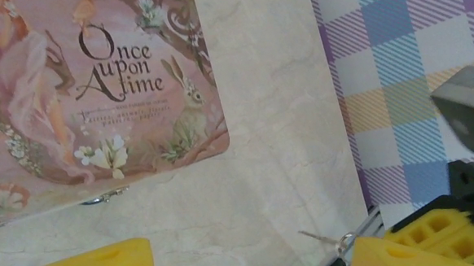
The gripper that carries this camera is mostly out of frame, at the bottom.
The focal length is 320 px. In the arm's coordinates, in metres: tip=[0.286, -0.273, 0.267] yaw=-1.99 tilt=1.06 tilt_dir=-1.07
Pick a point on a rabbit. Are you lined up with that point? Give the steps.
Rabbit: at (191, 122)
Spot straight below the gripper: (21, 244)
Gap right in the image: about 0.092 m
Gap up in the image: about 0.103 m
Image right, in the arm's axes = (cos(yaw), sin(yaw)) = (cos(-1.99), sin(-1.99)) = (-0.407, -0.913)
Image up, in the arm's axes = (-sin(yaw), cos(yaw)) = (0.913, -0.407)
Move = gap right * image right + gap up * image up = 0.092 * (-0.407, -0.913) + 0.103 * (0.913, -0.407) = (0.057, -0.126) m
New position = tip + move = (0.286, -0.273) + (0.057, -0.126) = (0.343, -0.399) m
Distance to move = sqrt(0.057^2 + (-0.126)^2) = 0.138 m
Lined up (within 0.02 m)? 0.138 >= 0.02, so no
